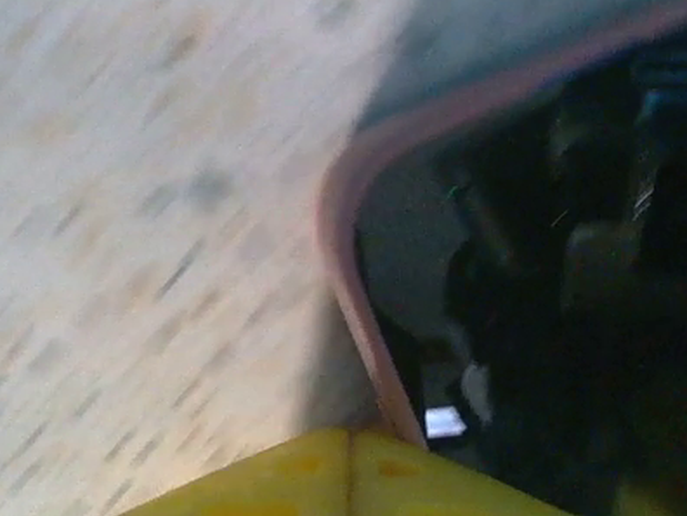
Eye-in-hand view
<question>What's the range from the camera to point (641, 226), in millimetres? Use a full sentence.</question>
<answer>Measured from the camera, point (641, 226) is 90 mm away.</answer>
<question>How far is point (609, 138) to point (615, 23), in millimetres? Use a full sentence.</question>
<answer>Measured point to point, point (609, 138) and point (615, 23) are 19 mm apart.</answer>
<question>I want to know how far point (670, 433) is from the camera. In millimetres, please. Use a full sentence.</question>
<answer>Measured from the camera, point (670, 433) is 100 mm away.</answer>
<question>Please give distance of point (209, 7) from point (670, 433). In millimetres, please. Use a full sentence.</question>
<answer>Point (209, 7) and point (670, 433) are 87 mm apart.</answer>
